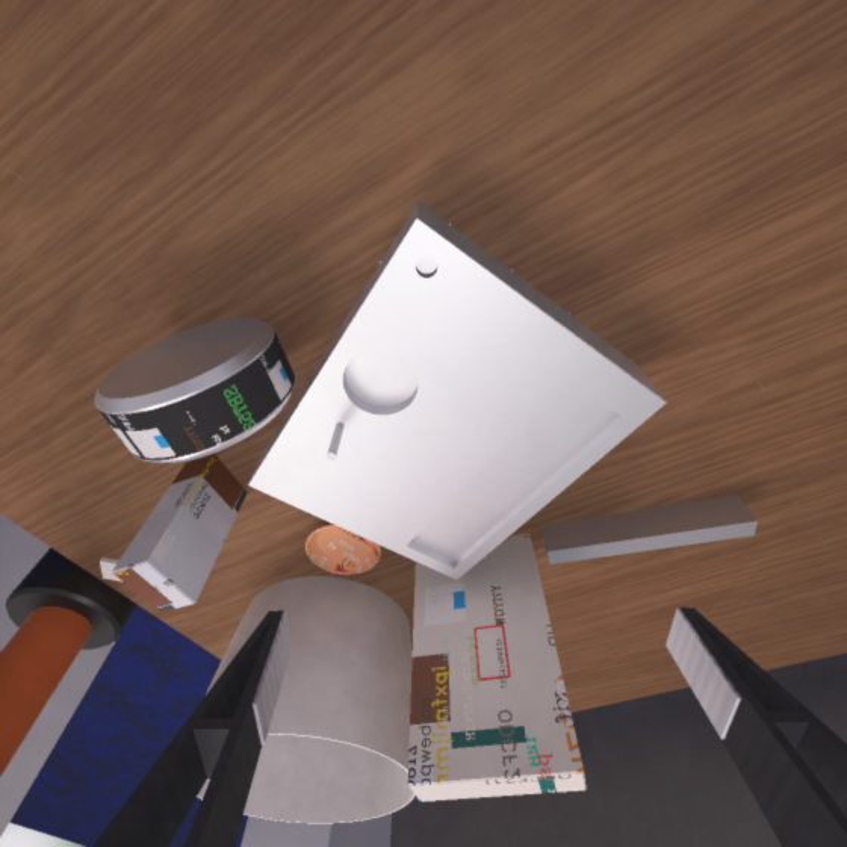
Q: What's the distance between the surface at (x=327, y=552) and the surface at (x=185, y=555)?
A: Roughly 120 millimeters
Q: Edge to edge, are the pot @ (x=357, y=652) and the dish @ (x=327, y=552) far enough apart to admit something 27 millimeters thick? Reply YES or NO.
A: NO
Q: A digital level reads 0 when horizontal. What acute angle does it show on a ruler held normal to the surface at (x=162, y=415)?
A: Roughly 82 degrees
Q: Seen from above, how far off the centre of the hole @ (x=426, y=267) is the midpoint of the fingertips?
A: Roughly 47 millimeters
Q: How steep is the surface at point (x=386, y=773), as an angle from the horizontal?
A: Roughly 87 degrees
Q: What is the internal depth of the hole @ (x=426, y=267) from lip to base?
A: Roughly 7 millimeters
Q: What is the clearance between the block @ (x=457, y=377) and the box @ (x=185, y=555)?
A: Roughly 36 millimeters
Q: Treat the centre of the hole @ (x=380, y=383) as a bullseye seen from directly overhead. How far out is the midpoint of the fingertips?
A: Roughly 39 millimeters
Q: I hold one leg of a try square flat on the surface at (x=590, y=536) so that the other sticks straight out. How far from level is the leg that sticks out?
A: Roughly 0 degrees
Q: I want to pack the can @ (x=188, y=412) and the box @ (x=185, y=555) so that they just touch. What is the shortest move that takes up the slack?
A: Roughly 51 millimeters
